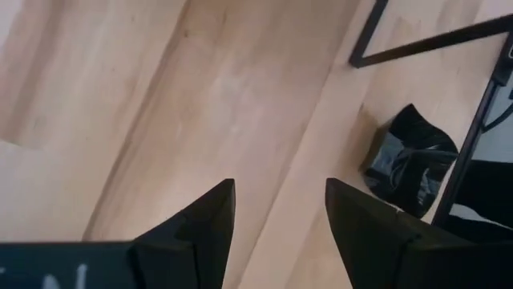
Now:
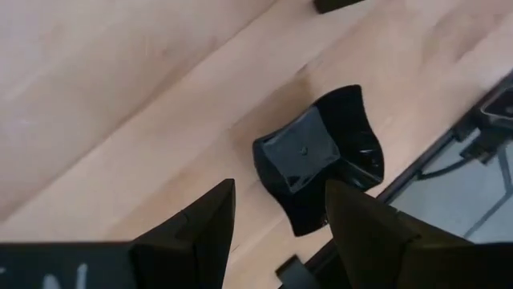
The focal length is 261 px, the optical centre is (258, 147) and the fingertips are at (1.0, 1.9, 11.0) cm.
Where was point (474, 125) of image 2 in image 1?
[509, 69]
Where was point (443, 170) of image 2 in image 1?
[502, 117]
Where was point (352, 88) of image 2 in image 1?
[406, 109]
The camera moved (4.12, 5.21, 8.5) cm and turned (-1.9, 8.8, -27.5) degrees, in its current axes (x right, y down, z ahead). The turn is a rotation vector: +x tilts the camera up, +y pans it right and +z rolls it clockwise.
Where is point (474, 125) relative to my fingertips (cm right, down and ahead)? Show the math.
Match in image 1: (509, 69)
Lens distortion: small
With the camera's turn undone = (509, 69) rotated by (1.9, -8.8, 27.5) degrees = (451, 172)
Shift in y = 172 - 125 = 47 px
Pixels from centre = 172 - 147 = 25 px
Depth = (focal length * move down - pixels from centre * move ahead) / shift = (261 * 5.21 - 25 * 8.5) / 47 = (1359.81 - 212.5) / 47 = 1147.31 / 47 = 24.4 cm
Right of the camera: about 20.5 cm
Down from the camera: about -2.0 cm
Offset = (right, down, depth) - fingertips = (20.5, -2.0, 24.4) - (1.0, 1.9, 11.0) = (19.5, -3.9, 13.4) cm
Between the fingers? no
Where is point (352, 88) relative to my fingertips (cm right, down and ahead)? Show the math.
Match in image 1: (406, 109)
Lens distortion: small
With the camera's turn undone = (406, 109) rotated by (1.9, -8.8, 27.5) degrees = (361, 162)
Shift in y = 162 - 88 = 74 px
Pixels from centre = 162 - 147 = 15 px
Depth = (focal length * move down - pixels from centre * move ahead) / shift = (261 * 5.21 - 15 * 8.5) / 74 = (1359.81 - 127.5) / 74 = 1232.31 / 74 = 16.7 cm
Right of the camera = (x - centre x) * depth / focal length = (352 - 258) * 16.7 / 261 = 6.0 cm
Down from the camera = (y - centre y) * depth / focal length = (88 - 147) * 16.7 / 261 = -3.8 cm
Offset = (right, down, depth) - fingertips = (6.0, -3.8, 16.7) - (1.0, 1.9, 11.0) = (5.0, -5.7, 5.7) cm
Between the fingers? no
